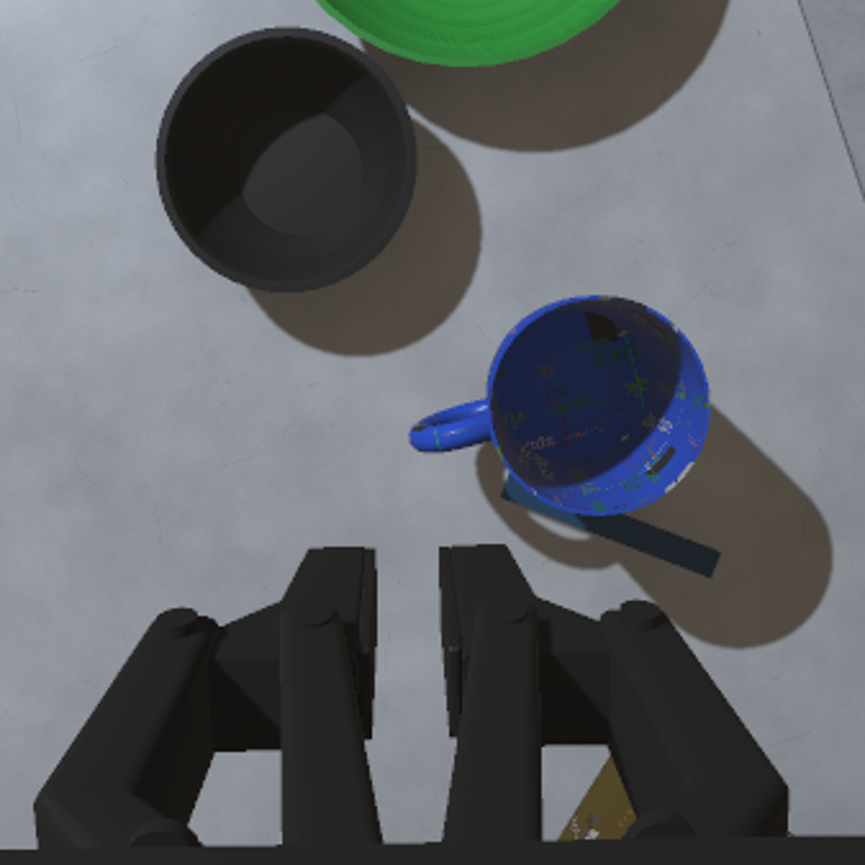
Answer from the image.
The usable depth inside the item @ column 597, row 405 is 0.082 m.
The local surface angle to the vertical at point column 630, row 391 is 90 degrees.
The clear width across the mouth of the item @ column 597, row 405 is 0.071 m.
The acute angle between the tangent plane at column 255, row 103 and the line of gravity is 50 degrees.
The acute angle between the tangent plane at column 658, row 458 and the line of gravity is 2 degrees.
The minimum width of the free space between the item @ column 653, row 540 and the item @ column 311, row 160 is 0.108 m.
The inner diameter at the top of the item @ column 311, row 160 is 0.096 m.
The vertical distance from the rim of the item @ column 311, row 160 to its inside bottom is 0.033 m.
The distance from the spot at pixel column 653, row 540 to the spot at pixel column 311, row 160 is 0.215 m.
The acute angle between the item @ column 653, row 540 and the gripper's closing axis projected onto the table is 22 degrees.
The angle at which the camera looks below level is 82 degrees.
